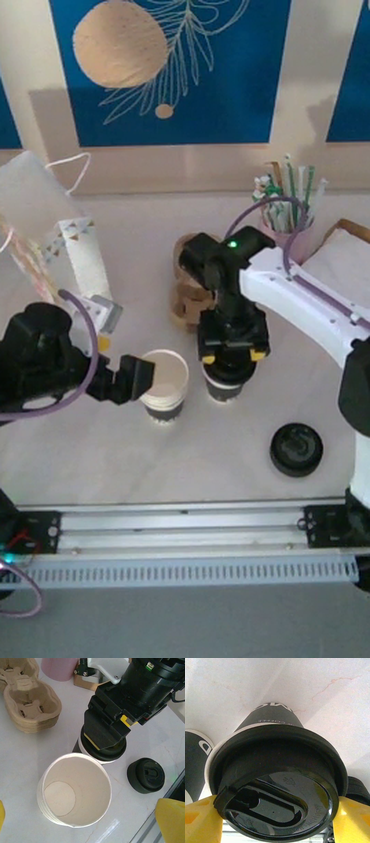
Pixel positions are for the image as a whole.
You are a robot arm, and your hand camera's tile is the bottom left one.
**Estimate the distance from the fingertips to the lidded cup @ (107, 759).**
It measures 17.9 cm.

